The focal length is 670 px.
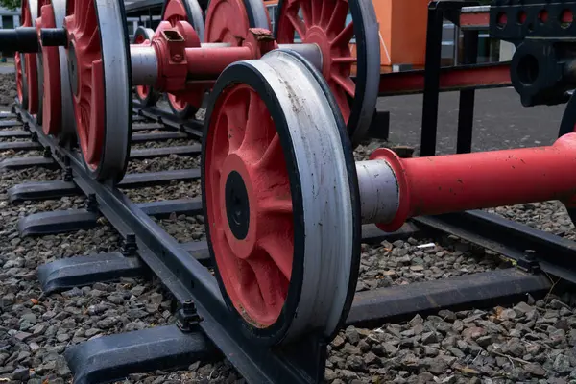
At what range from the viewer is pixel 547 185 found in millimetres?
1907

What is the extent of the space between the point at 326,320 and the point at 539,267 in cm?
127

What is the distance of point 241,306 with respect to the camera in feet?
6.31

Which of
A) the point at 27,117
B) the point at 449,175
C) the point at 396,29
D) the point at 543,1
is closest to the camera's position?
the point at 449,175

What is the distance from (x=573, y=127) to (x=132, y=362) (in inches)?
61.1

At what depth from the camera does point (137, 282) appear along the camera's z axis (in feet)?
8.96

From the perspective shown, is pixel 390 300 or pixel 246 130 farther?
pixel 390 300

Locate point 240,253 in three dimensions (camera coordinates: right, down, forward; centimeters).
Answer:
(-13, 17, 187)

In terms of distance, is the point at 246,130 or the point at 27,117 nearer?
the point at 246,130

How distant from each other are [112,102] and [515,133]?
455 centimetres

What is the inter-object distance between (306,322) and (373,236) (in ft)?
5.13

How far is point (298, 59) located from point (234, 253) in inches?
23.1

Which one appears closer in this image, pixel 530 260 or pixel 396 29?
pixel 530 260

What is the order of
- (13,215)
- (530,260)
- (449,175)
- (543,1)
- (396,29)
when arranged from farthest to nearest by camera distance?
(396,29), (13,215), (530,260), (543,1), (449,175)

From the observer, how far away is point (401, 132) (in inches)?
274

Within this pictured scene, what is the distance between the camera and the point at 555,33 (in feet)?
6.97

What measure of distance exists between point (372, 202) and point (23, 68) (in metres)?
5.20

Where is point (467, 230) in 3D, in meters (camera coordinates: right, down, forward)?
(0.82, 0.18, 3.08)

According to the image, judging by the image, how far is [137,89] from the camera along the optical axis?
301 inches

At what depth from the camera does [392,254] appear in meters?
3.06

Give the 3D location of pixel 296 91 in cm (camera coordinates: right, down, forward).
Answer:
(2, -24, 161)

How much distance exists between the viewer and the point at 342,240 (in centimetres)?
151

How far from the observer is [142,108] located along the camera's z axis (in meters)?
7.22
